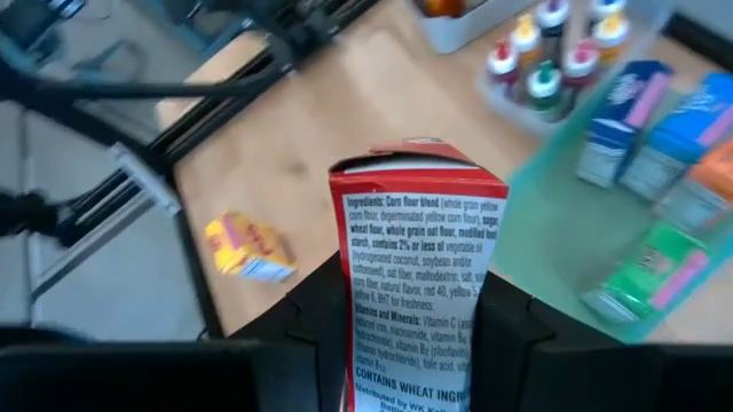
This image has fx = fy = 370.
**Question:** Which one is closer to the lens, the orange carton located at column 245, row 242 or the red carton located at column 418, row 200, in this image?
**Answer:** It's the red carton.

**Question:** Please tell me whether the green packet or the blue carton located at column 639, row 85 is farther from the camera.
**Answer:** I think the blue carton.

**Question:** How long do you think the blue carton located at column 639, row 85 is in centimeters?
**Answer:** I'd guess 13.4 centimetres.

